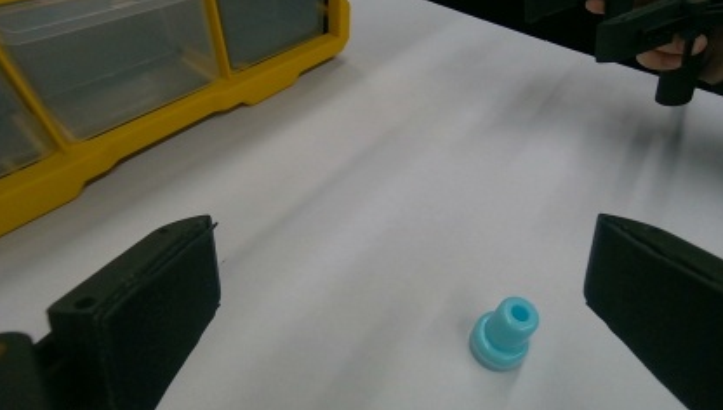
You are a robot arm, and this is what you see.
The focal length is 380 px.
Please determine whether the surface at x=563, y=155 is closer to the camera than the surface at x=416, y=341. Return a boolean. -> false
what is distance between the surface at x=390, y=396 and the surface at x=376, y=146 -> 17.9 cm
What's the z-distance of the surface at x=136, y=256 from the camera? -> 6.9 cm
What's the distance from my viewpoint to the surface at x=171, y=108? -> 26.5 cm
Which one is less deep in the scene, the surface at x=664, y=21 or the surface at x=376, y=146? -> the surface at x=664, y=21
Give the depth of the surface at x=390, y=396 relative to the camera. -> 17.2 cm
